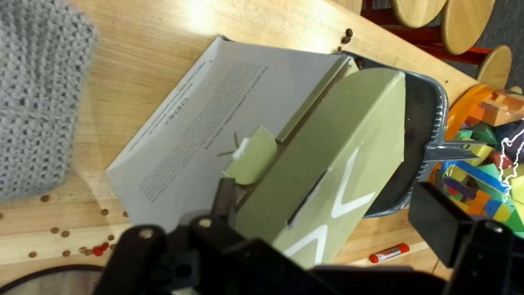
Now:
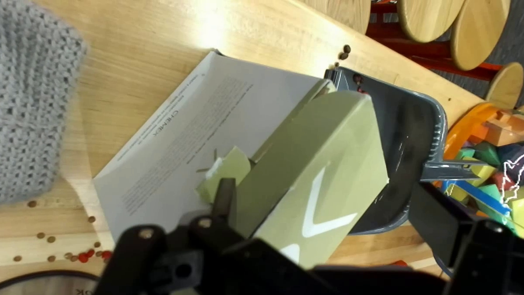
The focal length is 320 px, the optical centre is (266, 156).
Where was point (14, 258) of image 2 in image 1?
[29, 255]
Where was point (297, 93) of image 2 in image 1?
[316, 72]
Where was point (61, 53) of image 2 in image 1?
[73, 39]
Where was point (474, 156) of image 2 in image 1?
[471, 136]
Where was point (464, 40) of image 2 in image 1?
[454, 24]
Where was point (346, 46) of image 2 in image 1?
[348, 30]
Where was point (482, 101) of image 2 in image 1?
[477, 83]
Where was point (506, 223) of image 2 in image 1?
[506, 202]
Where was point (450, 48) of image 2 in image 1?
[441, 32]
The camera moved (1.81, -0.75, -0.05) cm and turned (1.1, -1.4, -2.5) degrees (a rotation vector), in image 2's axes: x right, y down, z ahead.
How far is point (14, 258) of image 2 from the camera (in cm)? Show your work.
In image 1: (29, 255)
Lens distortion: small
Without the rotation = (29, 255) rotated by (-1.1, 1.4, 2.5) degrees = (35, 250)
Shift in x = 35 - 14 = 21 px
Pixels from centre = 35 - 266 = -231 px
Depth = (focal length × move right - pixels from centre × move ahead) / shift = (320 × 1.81 - (-231) × (-0.05)) / 21 = (579.2 - 11.55) / 21 = 567.65 / 21 = 27.0 cm
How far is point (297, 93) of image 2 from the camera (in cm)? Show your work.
In image 1: (316, 72)
Lens distortion: small
Without the rotation = (316, 72) rotated by (-1.1, 1.4, 2.5) degrees = (327, 81)
Shift in x = 327 - 297 = 30 px
Pixels from centre = 327 - 266 = 61 px
Depth = (focal length × move right - pixels from centre × move ahead) / shift = (320 × 1.81 - 61 × (-0.05)) / 30 = (579.2 - (-3.05)) / 30 = 582.25 / 30 = 19.4 cm
